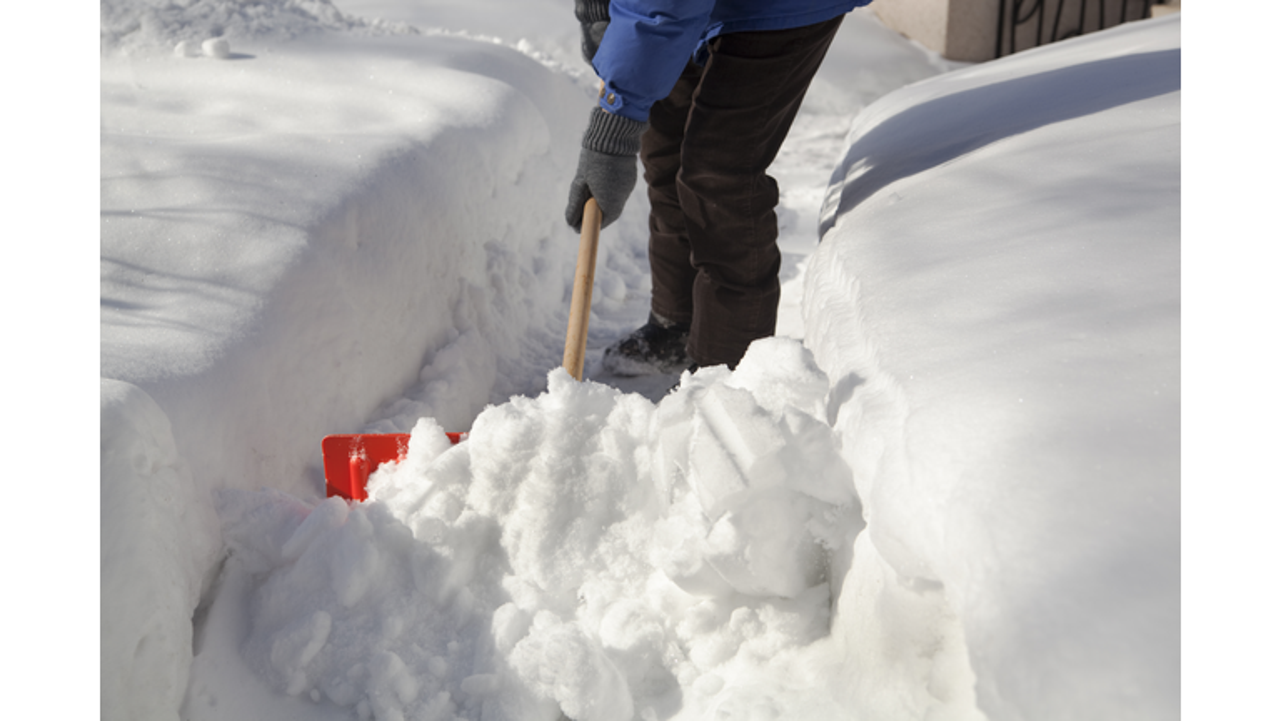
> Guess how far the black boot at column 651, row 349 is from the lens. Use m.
About 2.834 m
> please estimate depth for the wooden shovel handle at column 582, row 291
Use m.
About 2.200 m
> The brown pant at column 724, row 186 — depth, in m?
About 2.335 m
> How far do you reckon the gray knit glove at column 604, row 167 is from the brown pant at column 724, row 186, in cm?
About 26.8 cm
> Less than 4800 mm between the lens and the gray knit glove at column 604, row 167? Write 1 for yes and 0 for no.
1
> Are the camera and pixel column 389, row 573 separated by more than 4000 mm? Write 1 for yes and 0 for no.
0
